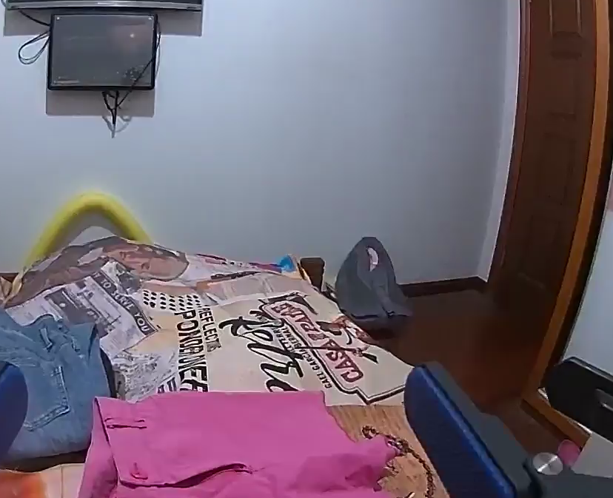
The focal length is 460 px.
Operator: Range to the surface at 44,180? Measure in centimetres. Reply in plain English.
Robot: The distance between the camera and the surface at 44,180 comes out to 150 cm.
Operator: Let me know the depth of the surface at 585,310. Measure in centimetres. Reply in plain English.
Robot: The camera sees the surface at 585,310 at a depth of 133 cm.
Operator: From where this photo was taken, how far away is the surface at 9,306? Measure in centimetres. Reply in plain English.
Robot: Seen from the camera, the surface at 9,306 lies at a depth of 77 cm.
Operator: Which object, the surface at 64,161 or the surface at 283,390, has more distance to the camera? Reply in plain English.
Robot: For the surface at 64,161 versus the surface at 283,390, the deeper object is the surface at 64,161.
Operator: Tell me if the surface at 500,309 is farther away than the surface at 315,179. (Y/N)
Robot: Y
